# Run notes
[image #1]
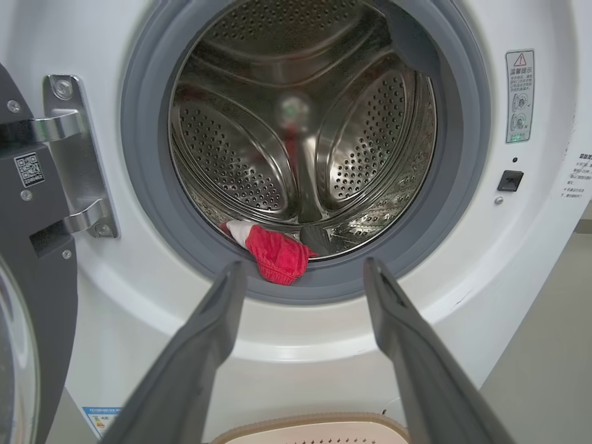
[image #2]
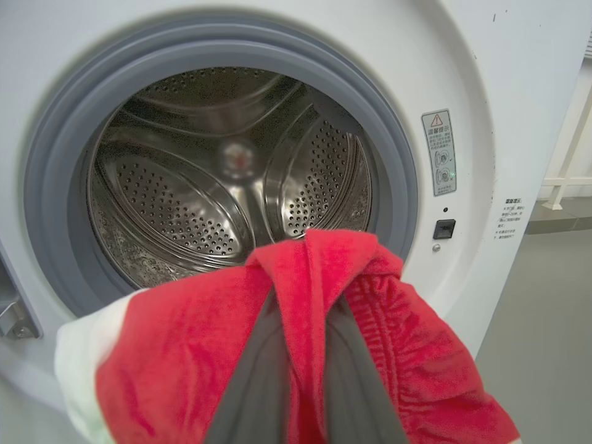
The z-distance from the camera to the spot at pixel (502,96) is 22.6 centimetres.
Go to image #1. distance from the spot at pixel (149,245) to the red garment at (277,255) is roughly 13.6 centimetres
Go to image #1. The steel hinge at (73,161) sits 23.1 centimetres from the camera.
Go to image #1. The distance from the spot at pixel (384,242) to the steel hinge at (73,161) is 31.2 centimetres.
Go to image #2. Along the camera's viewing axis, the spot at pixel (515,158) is 25.6 centimetres out.
